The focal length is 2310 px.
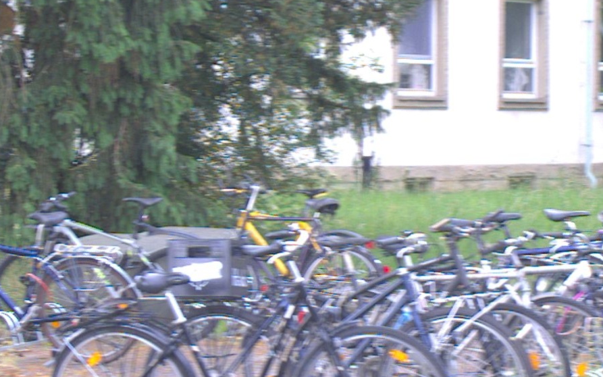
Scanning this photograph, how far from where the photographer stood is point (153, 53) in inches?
746

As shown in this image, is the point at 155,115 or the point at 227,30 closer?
the point at 155,115

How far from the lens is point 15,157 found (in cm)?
1875

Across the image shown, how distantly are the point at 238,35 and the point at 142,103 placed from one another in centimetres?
299

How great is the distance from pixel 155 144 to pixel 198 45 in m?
3.09

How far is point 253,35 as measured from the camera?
879 inches

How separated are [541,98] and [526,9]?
5.78 ft

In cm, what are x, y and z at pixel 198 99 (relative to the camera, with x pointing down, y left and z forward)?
(-91, 106, 2379)

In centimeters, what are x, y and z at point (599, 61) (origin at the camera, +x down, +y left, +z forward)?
(-240, -567, 4421)

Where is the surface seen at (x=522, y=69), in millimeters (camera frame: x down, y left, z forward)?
(-2164, -4033, 42430)

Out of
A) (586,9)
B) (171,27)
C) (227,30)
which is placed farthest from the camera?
(586,9)

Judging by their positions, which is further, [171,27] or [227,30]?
[227,30]

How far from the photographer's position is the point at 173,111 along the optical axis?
19.7 meters

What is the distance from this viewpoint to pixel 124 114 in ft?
63.6

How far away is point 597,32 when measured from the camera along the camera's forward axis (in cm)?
4410

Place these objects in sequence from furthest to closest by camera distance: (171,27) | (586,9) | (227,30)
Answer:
(586,9) → (227,30) → (171,27)

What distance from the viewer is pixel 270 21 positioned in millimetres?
23695

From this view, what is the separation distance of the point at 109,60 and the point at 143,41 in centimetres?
32

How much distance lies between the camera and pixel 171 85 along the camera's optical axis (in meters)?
19.6

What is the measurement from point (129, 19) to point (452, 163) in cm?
2285

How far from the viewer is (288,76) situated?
2269cm

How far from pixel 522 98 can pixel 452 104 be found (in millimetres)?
1990
